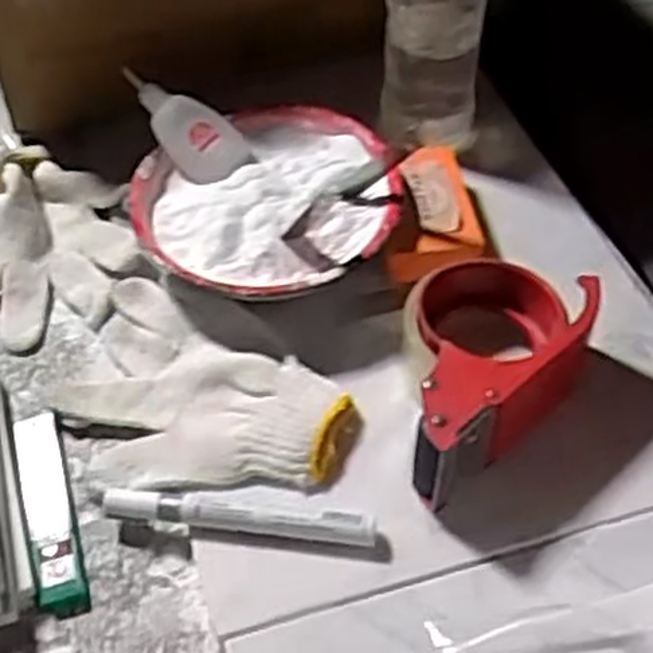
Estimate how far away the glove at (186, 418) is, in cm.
55.0
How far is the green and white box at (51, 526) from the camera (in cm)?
52.6
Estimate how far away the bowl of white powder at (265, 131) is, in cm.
61.7
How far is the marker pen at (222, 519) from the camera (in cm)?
50.7
